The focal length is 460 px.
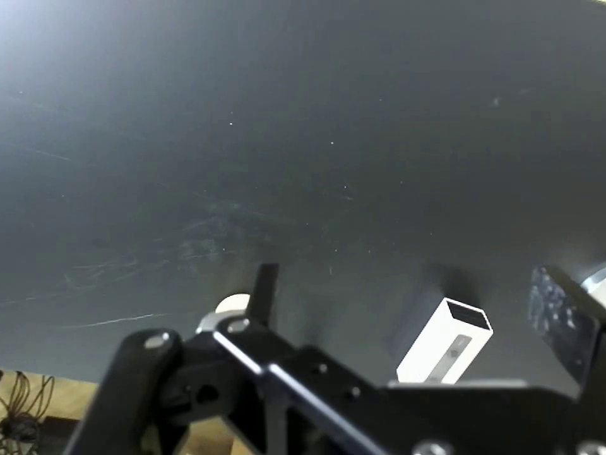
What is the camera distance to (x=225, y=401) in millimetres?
117

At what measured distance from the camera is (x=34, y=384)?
1802 millimetres

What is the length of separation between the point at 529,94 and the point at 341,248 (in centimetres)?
29.4

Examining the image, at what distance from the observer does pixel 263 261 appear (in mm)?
643

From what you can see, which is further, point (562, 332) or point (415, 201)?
point (415, 201)

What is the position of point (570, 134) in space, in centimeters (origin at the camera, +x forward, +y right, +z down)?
(54.3, 32.0, -11.1)

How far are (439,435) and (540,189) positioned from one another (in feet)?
1.921

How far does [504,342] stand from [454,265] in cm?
17.7

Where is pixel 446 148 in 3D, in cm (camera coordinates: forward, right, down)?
(55.5, 17.4, -9.6)

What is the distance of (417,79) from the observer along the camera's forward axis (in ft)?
1.696

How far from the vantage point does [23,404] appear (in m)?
1.859

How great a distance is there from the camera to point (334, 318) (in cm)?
69.1

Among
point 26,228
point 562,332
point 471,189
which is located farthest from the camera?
point 26,228

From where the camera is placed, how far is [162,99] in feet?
1.763

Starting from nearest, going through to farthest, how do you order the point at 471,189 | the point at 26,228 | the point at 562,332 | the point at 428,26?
the point at 562,332, the point at 428,26, the point at 471,189, the point at 26,228

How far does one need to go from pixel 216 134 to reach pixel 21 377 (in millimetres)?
1698

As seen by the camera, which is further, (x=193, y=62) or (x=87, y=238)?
(x=87, y=238)

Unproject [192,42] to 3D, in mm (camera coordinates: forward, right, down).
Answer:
(505, -118, -200)

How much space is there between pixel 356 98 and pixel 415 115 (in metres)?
0.072

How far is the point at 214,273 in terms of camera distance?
0.656m

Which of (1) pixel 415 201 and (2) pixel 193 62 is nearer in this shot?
(2) pixel 193 62

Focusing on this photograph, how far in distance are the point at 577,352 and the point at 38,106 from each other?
0.591 metres

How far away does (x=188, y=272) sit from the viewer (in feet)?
2.152
